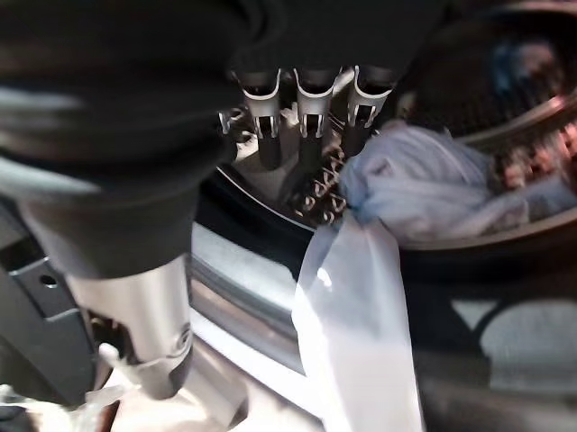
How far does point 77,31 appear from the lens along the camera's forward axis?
0.129ft

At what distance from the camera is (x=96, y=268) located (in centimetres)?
6.8

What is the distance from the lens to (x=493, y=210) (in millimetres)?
194

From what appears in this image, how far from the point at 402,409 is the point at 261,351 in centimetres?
11.5

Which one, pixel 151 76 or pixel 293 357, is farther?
pixel 293 357

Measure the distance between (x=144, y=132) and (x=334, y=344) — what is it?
0.129 meters

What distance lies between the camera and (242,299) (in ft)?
0.631

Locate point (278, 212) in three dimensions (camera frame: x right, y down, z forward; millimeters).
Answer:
(3, -14, 238)

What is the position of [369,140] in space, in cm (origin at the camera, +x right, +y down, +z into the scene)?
(8.5, -8.0, 25.6)

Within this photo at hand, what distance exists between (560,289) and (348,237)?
0.341 feet

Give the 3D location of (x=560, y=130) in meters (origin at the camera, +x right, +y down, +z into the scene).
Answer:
(0.382, -0.133, 0.377)

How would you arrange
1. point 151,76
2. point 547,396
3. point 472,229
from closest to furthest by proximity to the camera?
point 151,76 → point 547,396 → point 472,229

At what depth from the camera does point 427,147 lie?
0.230 meters

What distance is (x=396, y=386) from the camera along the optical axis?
0.421ft

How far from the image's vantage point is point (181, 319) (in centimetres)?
9.0

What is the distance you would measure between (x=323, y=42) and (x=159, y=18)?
0.126ft

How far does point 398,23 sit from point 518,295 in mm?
126

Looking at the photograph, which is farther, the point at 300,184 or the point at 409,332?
the point at 300,184

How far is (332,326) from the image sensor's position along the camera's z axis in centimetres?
14.7

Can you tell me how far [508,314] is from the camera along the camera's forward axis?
0.122 meters

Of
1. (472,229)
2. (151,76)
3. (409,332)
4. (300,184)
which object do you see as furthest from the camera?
(300,184)

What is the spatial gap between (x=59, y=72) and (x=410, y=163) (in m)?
0.234
